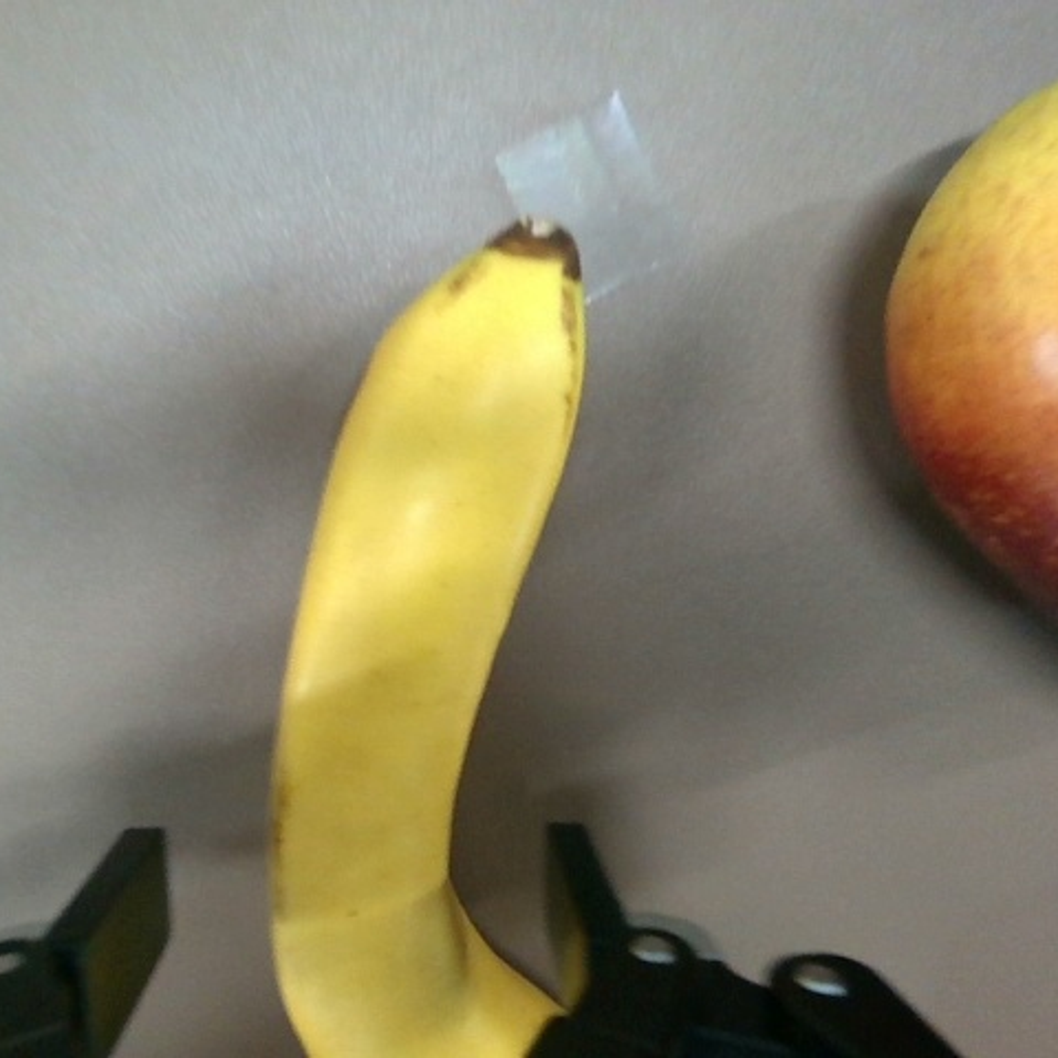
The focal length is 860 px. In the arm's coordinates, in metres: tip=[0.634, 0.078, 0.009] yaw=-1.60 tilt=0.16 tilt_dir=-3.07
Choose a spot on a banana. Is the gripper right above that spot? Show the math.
Banana: at (406, 640)
Spot straight below the gripper: (358, 861)
Error right in the image ~ 0.010 m
Error up in the image ~ 0.053 m
Image right, in the arm's axes = (cos(yaw), sin(yaw)) = (cos(-1.60), sin(-1.60)) = (-0.029, -1.000)
Image up, in the arm's axes = (-sin(yaw), cos(yaw)) = (1.000, -0.029)
Move = error right * image right + error up * image up = 0.010 * (-0.029, -1.000) + 0.053 * (1.000, -0.029) = (0.053, -0.012) m
Goal = tip + move = (0.634, 0.078) + (0.053, -0.012) = (0.687, 0.066) m
Distance to move = sqrt(0.053**2 + (-0.012)**2) = 0.054 m
Lined up (within 0.02 m)? 0.054 >= 0.02, so no
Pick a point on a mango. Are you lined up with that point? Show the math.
Mango: at (1012, 355)
Spot straight below the gripper: (358, 861)
Error right in the image ~ 0.098 m
Error up in the image ~ 0.094 m
Image right, in the arm's axes = (cos(yaw), sin(yaw)) = (cos(-1.60), sin(-1.60)) = (-0.029, -1.000)
Image up, in the arm's axes = (-sin(yaw), cos(yaw)) = (1.000, -0.029)
Move = error right * image right + error up * image up = 0.098 * (-0.029, -1.000) + 0.094 * (1.000, -0.029) = (0.091, -0.101) m
Goal = tip + move = (0.634, 0.078) + (0.091, -0.101) = (0.725, -0.023) m
Distance to move = sqrt(0.091**2 + (-0.101)**2) = 0.136 m
Lined up (within 0.02 m)? 0.136 >= 0.02, so no
